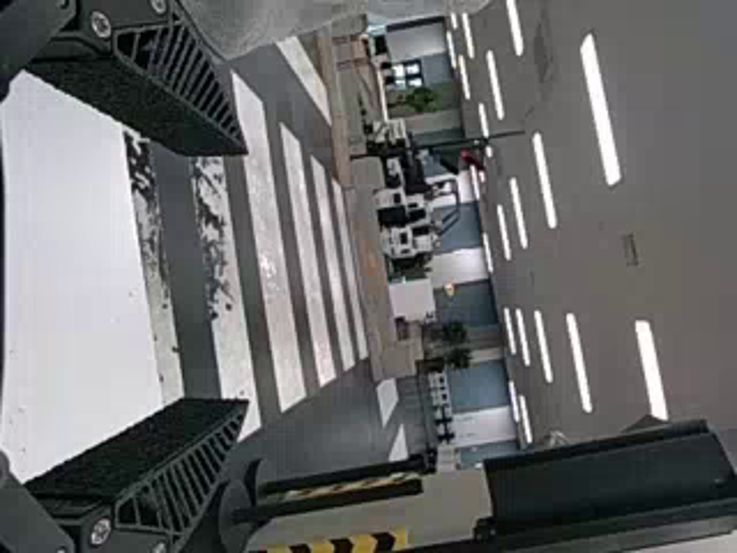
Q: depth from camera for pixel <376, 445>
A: Approximately 6.0 m.
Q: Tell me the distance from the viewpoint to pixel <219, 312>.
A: Approximately 2.6 m.
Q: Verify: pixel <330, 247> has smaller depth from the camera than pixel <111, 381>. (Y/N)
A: N.
